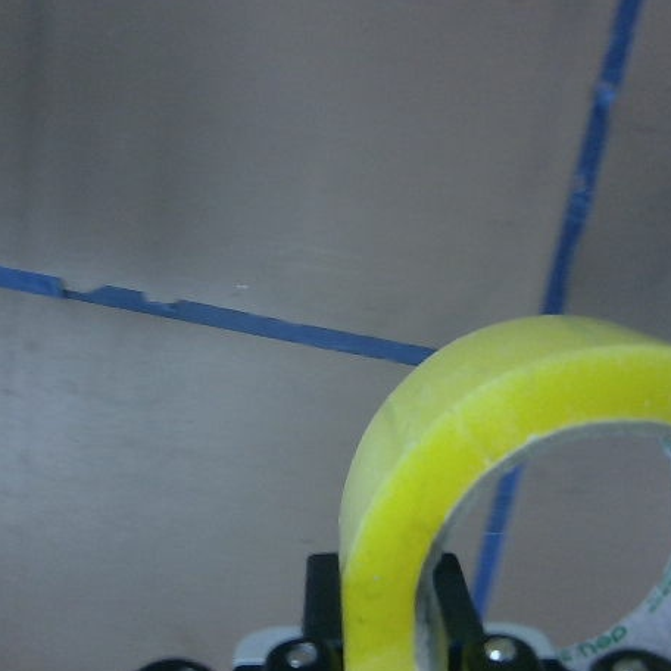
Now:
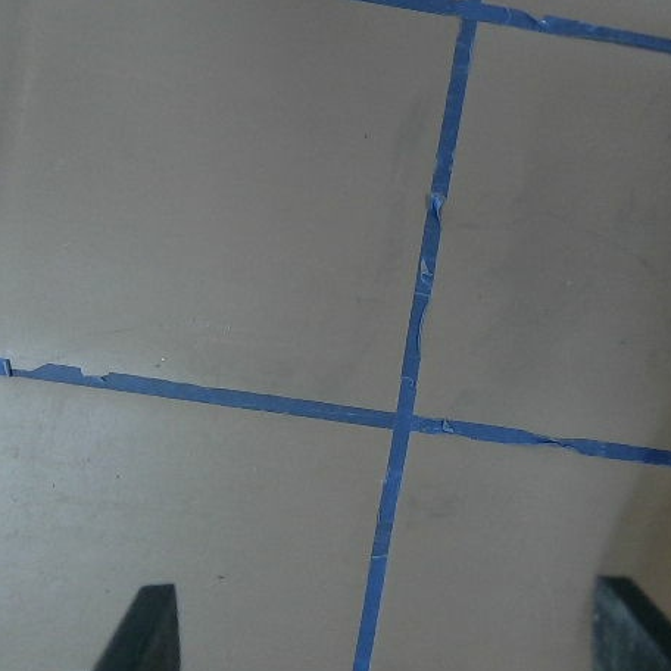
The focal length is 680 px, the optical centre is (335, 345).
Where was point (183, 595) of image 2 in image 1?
[263, 558]
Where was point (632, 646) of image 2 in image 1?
on the gripper
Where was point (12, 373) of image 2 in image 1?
[65, 294]
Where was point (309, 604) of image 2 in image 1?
hidden
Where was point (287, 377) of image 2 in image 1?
[395, 316]
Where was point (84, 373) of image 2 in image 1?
[149, 298]
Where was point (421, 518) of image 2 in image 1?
[547, 493]
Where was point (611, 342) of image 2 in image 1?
out of view
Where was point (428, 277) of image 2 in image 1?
[589, 195]
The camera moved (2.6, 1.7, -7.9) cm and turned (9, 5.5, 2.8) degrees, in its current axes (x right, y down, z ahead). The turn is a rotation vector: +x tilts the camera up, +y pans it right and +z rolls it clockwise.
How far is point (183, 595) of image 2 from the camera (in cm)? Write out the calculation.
In image 1: (263, 558)
Lens distortion: small
Corrected for the turn = (263, 558) rotated by (-9, -5.5, -2.8) degrees = (203, 692)
Parallax in y = 692 - 595 = 97 px
Pixels from centre = 692 - 345 = 347 px
Depth = (focal length * move down - pixels from centre * move ahead) / parallax = (680 * 1.7 - 347 * (-7.9)) / 97 = (1156 - (-2741.3)) / 97 = 3897.3 / 97 = 40.2 cm
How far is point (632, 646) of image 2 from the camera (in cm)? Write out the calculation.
In image 1: it moves with the camera, so can't triangulate
Depth ≈ 12.7 cm
